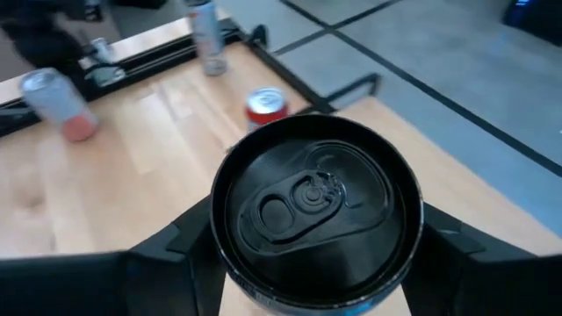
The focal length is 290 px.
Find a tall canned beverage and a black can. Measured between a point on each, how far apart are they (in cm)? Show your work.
Tall canned beverage: at (54, 97), depth ≈ 45.5 cm
Black can: at (317, 209), depth ≈ 7.6 cm
Offset in the image plane ≈ 39.2 cm
Depth offset = 45.5 - 7.6 = 37.9 cm
Straight-line distance = √(offset in the image plane² + depth offset²) = √(39.2² + 37.9²) = 54.5 cm
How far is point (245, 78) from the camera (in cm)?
62.1
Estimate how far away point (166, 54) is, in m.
0.67
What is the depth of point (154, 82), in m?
0.63
